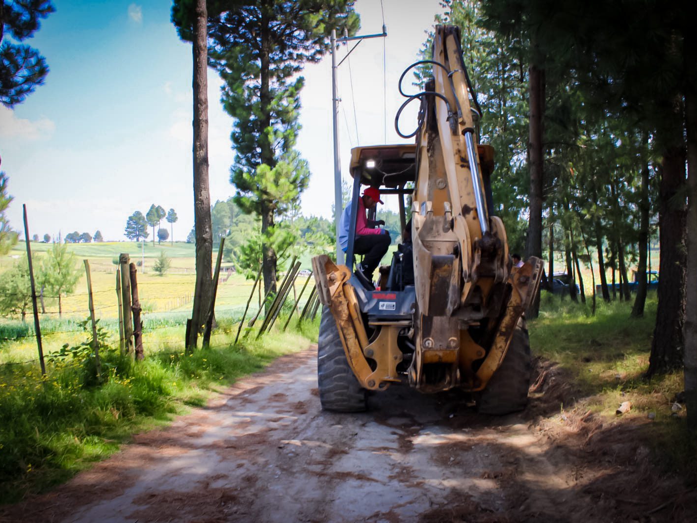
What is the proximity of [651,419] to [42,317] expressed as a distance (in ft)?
112

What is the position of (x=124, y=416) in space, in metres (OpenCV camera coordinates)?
(-2.41, 1.67, 5.67)

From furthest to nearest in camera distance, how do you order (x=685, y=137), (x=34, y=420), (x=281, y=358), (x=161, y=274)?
(x=161, y=274) > (x=281, y=358) > (x=34, y=420) > (x=685, y=137)

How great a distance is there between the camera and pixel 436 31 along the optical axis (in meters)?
4.91

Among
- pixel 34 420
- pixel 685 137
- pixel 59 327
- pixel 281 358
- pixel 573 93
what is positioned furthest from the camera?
pixel 59 327

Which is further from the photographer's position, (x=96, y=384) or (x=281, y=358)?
(x=281, y=358)

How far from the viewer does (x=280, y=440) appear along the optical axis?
16.6 feet

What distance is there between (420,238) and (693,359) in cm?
213

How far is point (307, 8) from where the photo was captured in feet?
62.6

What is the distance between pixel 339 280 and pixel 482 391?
1.92m

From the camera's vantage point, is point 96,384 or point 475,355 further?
point 96,384

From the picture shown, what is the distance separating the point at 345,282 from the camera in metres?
5.48

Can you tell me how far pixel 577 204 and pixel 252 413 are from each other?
1073 centimetres

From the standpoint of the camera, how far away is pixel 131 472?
4279 mm

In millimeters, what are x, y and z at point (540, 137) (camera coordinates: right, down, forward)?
(4044, -2623, 11216)

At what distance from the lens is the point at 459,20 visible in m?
19.6

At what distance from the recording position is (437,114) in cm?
473

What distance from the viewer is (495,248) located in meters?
3.54

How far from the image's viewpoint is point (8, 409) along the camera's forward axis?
16.1 ft

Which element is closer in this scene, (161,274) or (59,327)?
(59,327)

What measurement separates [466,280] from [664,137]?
193cm

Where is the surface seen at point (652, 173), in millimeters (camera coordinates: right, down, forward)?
(6148, -1783, 10798)

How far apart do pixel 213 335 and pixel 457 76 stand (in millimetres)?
7995
